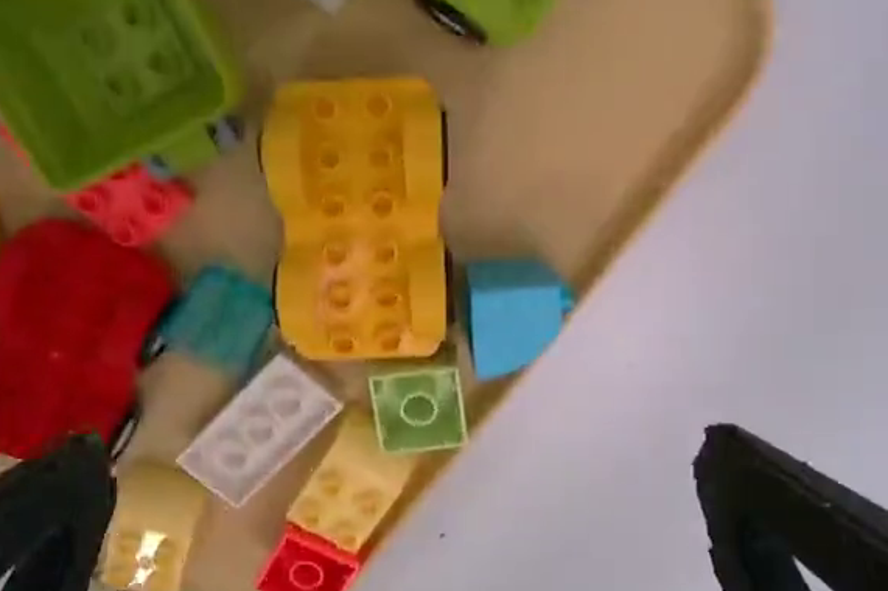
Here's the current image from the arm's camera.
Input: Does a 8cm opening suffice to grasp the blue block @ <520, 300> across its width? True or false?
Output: true
